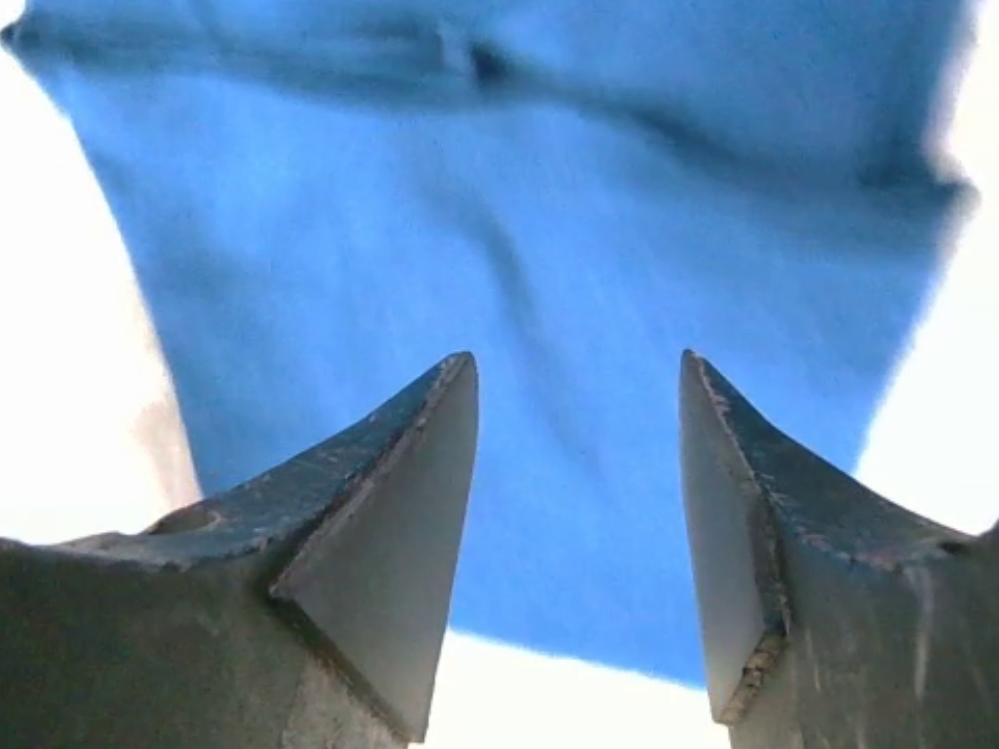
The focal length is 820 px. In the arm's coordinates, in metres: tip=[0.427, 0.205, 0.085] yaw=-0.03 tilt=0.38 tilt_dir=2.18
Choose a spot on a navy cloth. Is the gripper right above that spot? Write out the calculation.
Navy cloth: pixel (533, 73)
Spot straight below the gripper: (642, 214)
Gap right in the picture: about -0.025 m
Gap up in the picture: about 0.034 m
Picture right, in the arm's axes = (cos(yaw), sin(yaw)) = (cos(-0.03), sin(-0.03)) = (1.000, -0.030)
Picture up, in the arm's axes = (-sin(yaw), cos(yaw)) = (0.030, 1.000)
Move = gap right * picture right + gap up * picture up = -0.025 * (1.000, -0.030) + 0.034 * (0.030, 1.000) = (-0.024, 0.035) m
Goal = tip + move = (0.427, 0.205) + (-0.024, 0.035) = (0.403, 0.240) m
Distance to move = sqrt((-0.024)^2 + 0.035^2) = 0.042 m
Lined up (within 0.02 m)? 0.042 >= 0.02, so no
